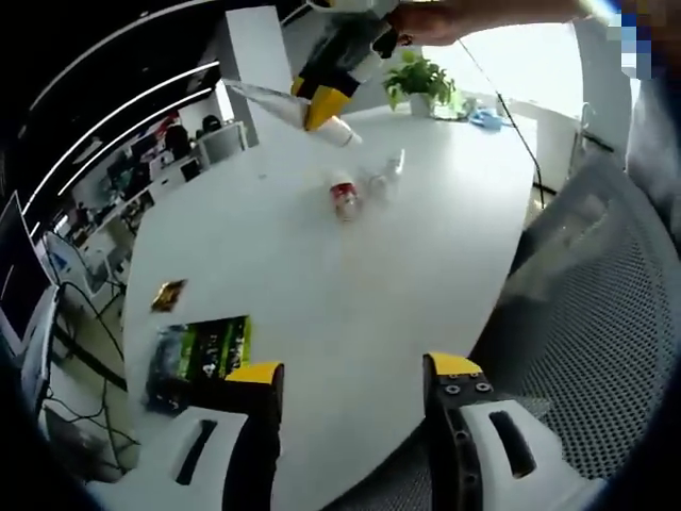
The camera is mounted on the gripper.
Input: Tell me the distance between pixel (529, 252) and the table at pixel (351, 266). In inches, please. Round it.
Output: 9
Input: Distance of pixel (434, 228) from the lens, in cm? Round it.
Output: 27
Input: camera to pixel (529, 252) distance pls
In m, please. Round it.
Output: 0.21
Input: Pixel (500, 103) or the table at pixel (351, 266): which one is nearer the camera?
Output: table at pixel (351, 266)
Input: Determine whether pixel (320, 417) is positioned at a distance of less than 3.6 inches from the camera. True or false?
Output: False.
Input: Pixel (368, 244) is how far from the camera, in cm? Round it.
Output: 27
